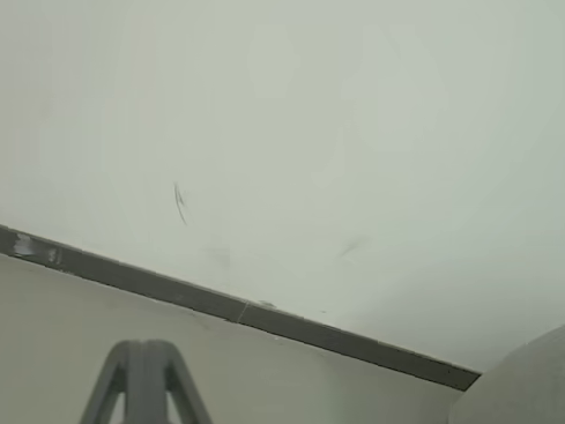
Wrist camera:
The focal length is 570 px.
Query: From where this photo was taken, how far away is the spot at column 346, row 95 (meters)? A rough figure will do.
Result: 0.83 meters, roughly.
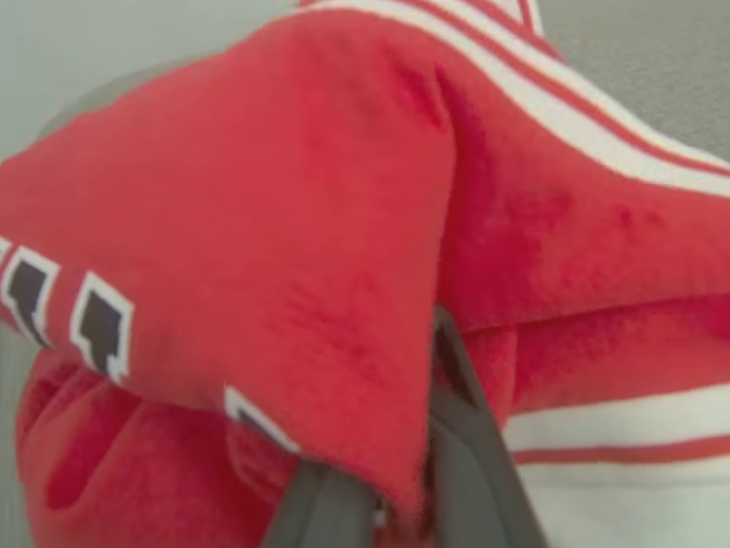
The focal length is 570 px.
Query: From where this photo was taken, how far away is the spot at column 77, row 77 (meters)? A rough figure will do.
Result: 0.64 meters, roughly.
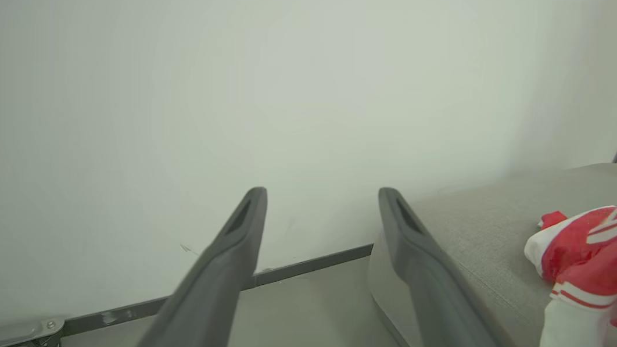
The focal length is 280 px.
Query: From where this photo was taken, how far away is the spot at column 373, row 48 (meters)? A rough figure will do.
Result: 0.74 meters, roughly.
